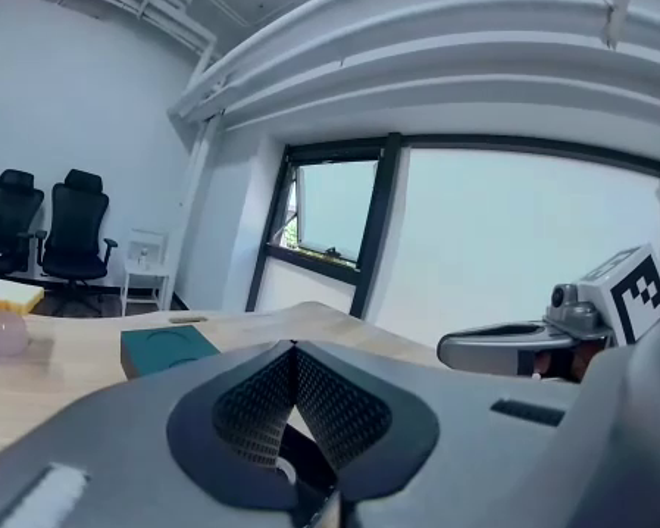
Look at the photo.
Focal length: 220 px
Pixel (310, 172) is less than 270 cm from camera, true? Yes.
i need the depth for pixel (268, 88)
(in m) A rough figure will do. About 1.33 m from the camera.
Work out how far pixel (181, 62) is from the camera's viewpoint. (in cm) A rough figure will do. 147 cm from the camera.
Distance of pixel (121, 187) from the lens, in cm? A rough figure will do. 147 cm, roughly.
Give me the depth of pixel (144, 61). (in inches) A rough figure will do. Its depth is about 46 in.
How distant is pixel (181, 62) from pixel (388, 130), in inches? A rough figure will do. Roughly 94 in in a straight line.
